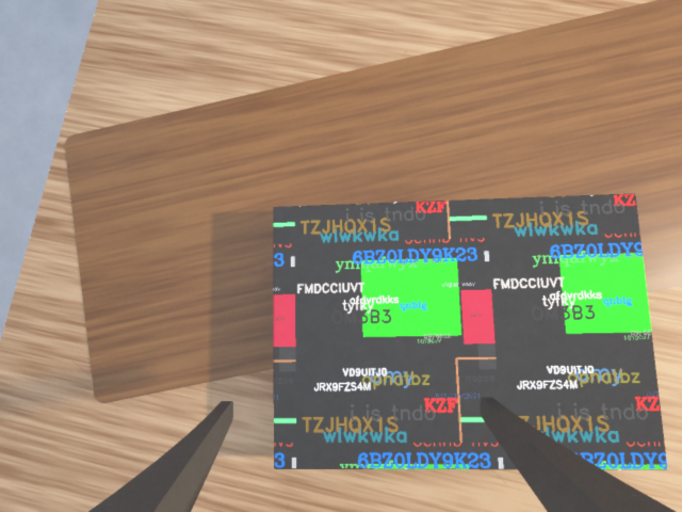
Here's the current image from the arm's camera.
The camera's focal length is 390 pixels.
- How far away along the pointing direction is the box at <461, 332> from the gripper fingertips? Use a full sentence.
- The gripper's remaining advance to be level with the box is 9.3 centimeters.
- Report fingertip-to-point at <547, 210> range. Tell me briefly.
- Distance from the fingertips to the point at <547, 210>: 19.1 centimeters.
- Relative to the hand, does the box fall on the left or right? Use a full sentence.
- From the hand's current position, the box is to the right.
